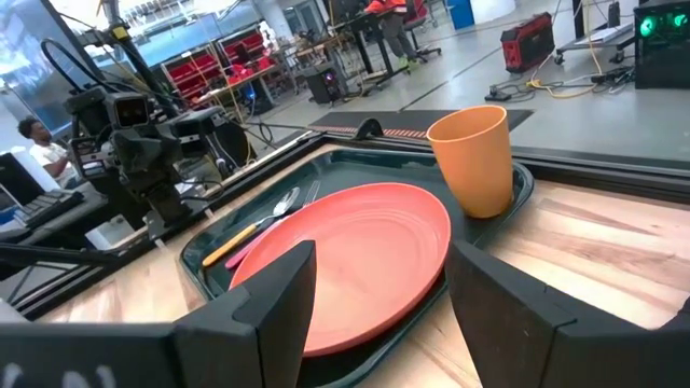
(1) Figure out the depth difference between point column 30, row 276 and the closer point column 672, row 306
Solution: 0.5 metres
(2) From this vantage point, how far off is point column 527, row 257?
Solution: 0.3 metres
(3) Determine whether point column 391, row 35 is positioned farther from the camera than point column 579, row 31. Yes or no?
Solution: Yes
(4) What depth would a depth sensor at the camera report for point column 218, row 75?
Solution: 4.6 metres
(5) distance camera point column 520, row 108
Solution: 2.8 metres
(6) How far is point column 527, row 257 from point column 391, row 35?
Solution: 5.4 metres
